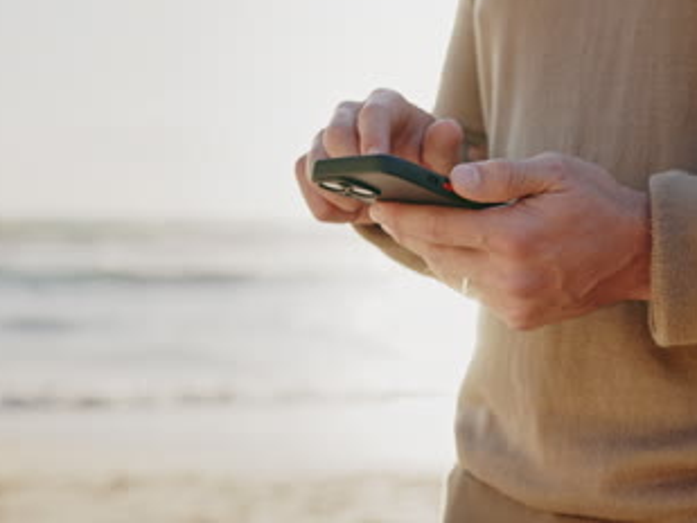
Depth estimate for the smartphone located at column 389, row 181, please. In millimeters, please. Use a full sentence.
In this image, the depth of the smartphone located at column 389, row 181 is roughly 885 mm.
